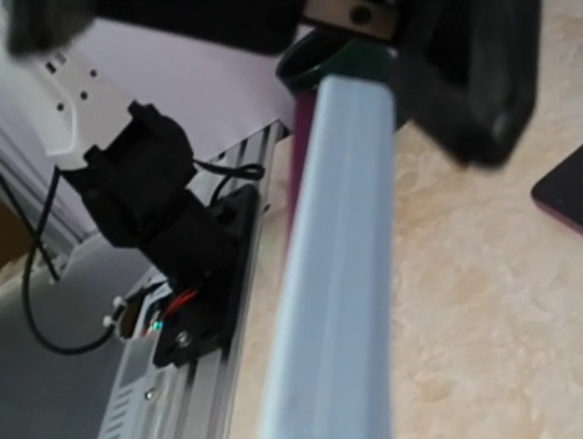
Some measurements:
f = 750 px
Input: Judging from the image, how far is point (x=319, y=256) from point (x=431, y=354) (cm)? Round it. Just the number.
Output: 33
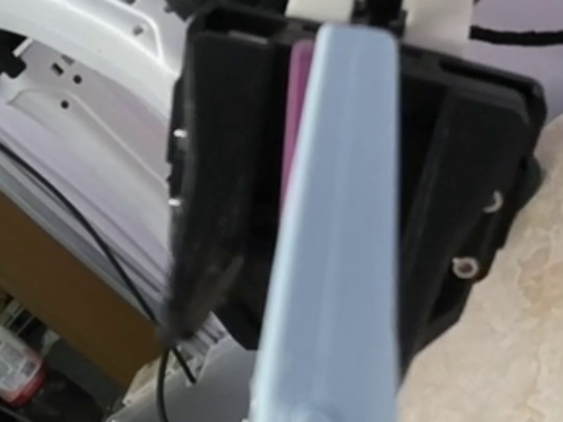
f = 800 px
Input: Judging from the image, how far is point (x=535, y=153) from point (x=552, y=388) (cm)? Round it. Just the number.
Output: 28
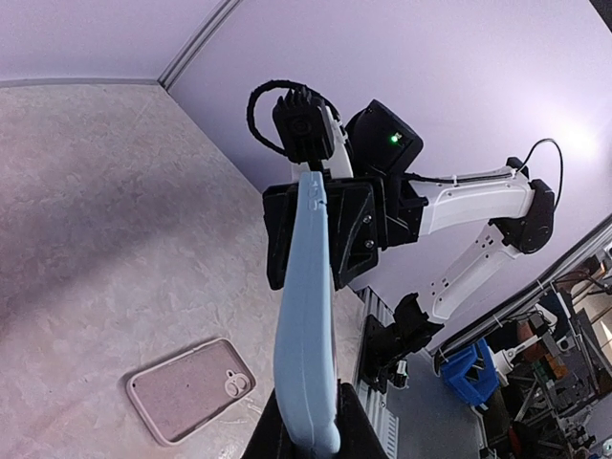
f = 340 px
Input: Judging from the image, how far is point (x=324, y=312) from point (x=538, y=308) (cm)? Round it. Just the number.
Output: 91
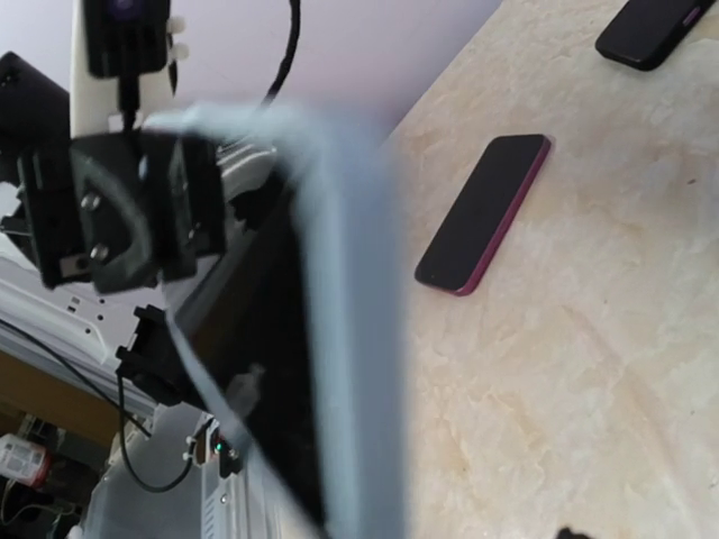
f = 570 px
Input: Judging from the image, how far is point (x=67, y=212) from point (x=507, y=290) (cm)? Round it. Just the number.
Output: 28
